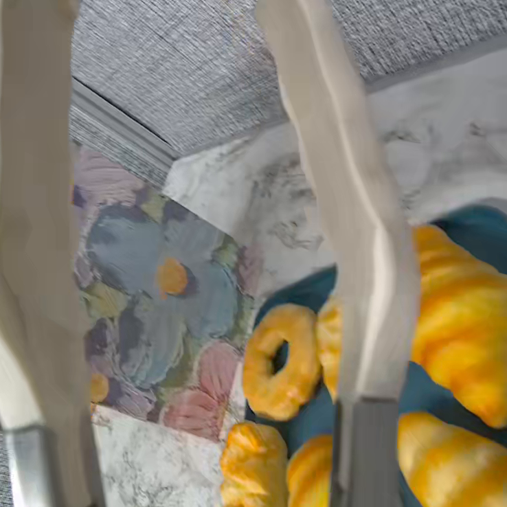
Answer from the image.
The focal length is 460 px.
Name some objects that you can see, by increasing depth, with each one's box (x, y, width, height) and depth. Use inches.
1. yellow twisted bread: [315, 295, 27, 105]; 14.5 in
2. yellow donut: [243, 304, 77, 116]; 16.1 in
3. floral cloth: [74, 148, 182, 292]; 18.7 in

